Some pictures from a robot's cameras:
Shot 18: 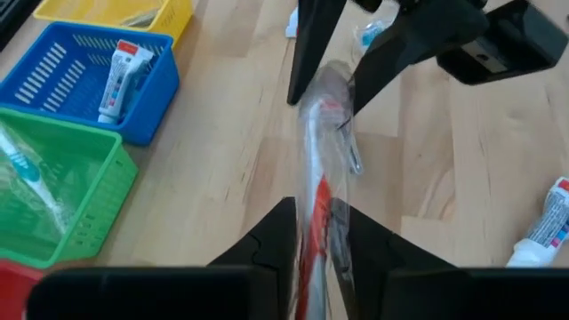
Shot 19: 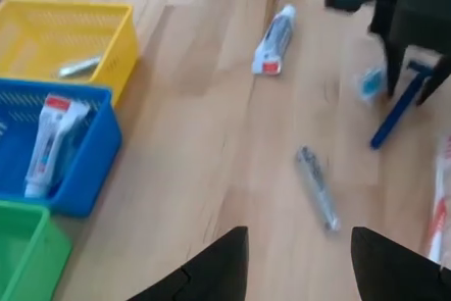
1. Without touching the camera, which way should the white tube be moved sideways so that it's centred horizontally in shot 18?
left
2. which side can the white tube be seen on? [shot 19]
left
